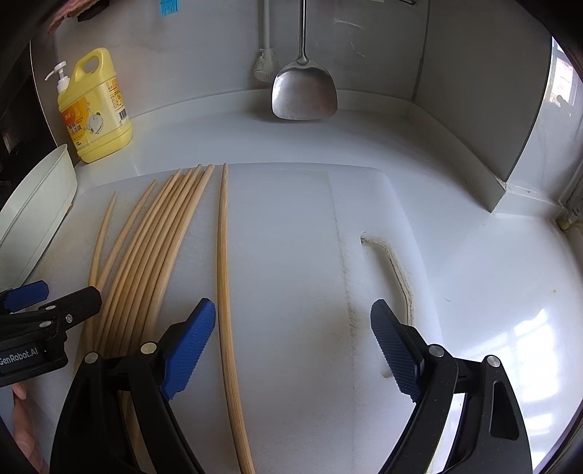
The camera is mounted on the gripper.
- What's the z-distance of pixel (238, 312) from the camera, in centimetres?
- 12.1 centimetres
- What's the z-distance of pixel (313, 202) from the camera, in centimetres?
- 17.4 centimetres
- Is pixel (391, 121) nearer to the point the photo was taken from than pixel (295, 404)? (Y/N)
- N
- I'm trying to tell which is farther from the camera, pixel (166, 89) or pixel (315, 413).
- pixel (166, 89)
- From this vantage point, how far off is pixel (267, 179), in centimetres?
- 19.1 centimetres
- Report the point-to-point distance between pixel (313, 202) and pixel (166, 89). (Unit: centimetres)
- 37.7 centimetres
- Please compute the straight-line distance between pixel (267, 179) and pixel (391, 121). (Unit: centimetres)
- 28.9 centimetres
